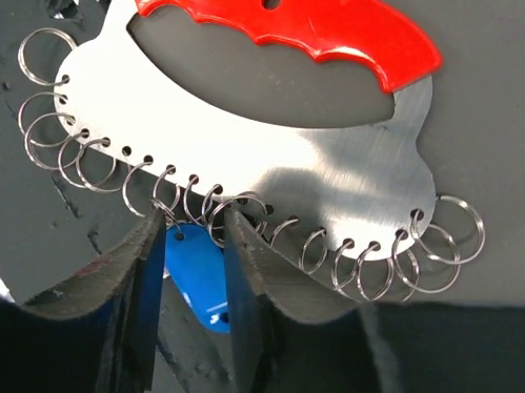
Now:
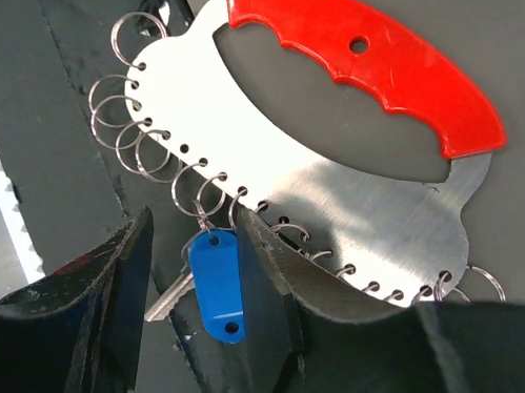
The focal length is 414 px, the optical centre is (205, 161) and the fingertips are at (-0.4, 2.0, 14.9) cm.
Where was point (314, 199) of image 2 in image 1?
[265, 168]
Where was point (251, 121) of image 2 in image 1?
[186, 105]
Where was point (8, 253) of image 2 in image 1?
out of view
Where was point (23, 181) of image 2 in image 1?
out of view
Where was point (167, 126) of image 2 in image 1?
[104, 132]
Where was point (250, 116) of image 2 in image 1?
[184, 100]
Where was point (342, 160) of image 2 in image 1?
[284, 121]
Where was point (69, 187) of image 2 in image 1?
[11, 189]
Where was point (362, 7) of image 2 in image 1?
out of view
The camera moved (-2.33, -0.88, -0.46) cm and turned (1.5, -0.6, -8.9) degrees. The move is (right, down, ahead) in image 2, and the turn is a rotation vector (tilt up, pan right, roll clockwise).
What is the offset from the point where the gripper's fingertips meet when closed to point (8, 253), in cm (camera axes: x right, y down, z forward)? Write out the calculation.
Match in image 1: out of view, so can't triangulate
Depth by eye ~ 20.5 cm
Right of the camera = (x - centre x) * depth / focal length = (8 - 205) * 20.5 / 414 = -9.8 cm
Down from the camera = (y - centre y) * depth / focal length = (253 - 161) * 20.5 / 414 = 4.6 cm
From the fingertips = (right, down, depth) - fingertips = (-9.8, 4.6, 20.5) - (-0.4, 2.0, 14.9) = (-9.4, 2.6, 5.6) cm
If I closed now, would that point be between the fingertips? no
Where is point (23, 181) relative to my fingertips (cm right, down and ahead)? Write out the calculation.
Match in image 1: out of view, so can't triangulate
Depth by eye ~ 20.0 cm
Right of the camera = (x - centre x) * depth / focal length = (23 - 205) * 20.0 / 414 = -8.8 cm
Down from the camera = (y - centre y) * depth / focal length = (181 - 161) * 20.0 / 414 = 1.0 cm
From the fingertips = (right, down, depth) - fingertips = (-8.8, 1.0, 20.0) - (-0.4, 2.0, 14.9) = (-8.4, -1.0, 5.1) cm
If I closed now, would that point be between the fingertips? no
